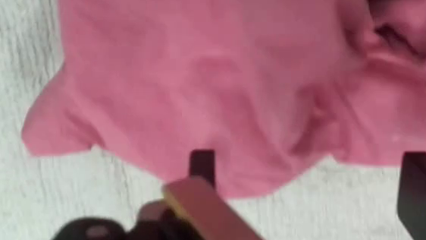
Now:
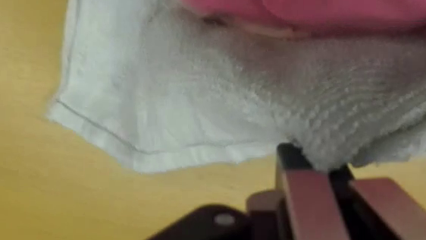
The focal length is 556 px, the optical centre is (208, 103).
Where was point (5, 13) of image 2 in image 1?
out of view
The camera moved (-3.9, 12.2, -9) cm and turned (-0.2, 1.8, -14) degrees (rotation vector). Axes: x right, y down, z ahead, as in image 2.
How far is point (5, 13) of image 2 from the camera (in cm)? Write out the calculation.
Same point in image 1: out of view, so can't triangulate
Depth by eye ≈ 44.3 cm
